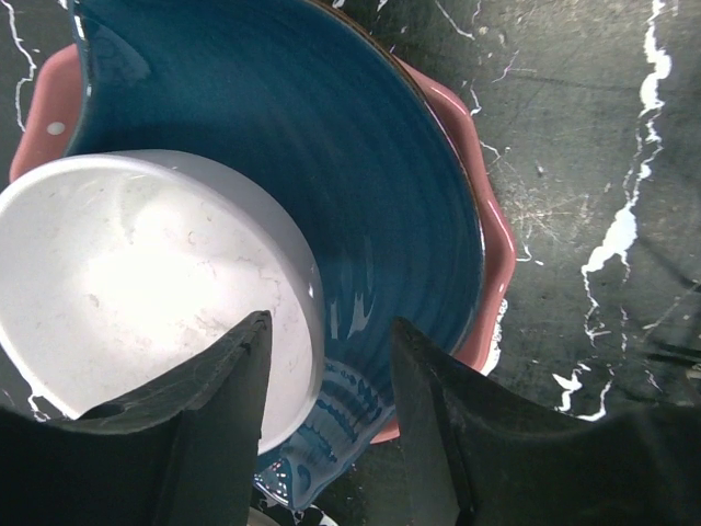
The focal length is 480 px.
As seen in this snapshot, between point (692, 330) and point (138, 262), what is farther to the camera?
point (692, 330)

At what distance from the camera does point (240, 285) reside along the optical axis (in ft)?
0.527

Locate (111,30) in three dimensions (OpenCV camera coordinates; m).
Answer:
(-0.067, -0.065, 0.130)

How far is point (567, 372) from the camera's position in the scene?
0.690ft

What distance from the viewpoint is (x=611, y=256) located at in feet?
0.601

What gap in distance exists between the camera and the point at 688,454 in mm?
32

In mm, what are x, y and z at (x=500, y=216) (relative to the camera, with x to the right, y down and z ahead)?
(49, -15, 157)

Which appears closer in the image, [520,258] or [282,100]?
[282,100]

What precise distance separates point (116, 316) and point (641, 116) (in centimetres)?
19.2

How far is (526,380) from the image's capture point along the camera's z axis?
8.50 inches

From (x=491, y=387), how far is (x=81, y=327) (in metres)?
0.140

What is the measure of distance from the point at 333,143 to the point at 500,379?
5.44 inches

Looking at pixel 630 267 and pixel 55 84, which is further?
pixel 630 267

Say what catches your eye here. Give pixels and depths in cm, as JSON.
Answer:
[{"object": "dark blue plate", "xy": [374, 163], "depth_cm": 14.3}, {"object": "white bowl", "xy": [133, 285], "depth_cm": 16.4}, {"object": "pink scalloped plate", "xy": [493, 231], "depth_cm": 15.9}]

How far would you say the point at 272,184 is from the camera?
148mm

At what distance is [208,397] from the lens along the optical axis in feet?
0.263

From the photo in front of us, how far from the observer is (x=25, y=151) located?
0.171m

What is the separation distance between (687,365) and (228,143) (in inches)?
7.98
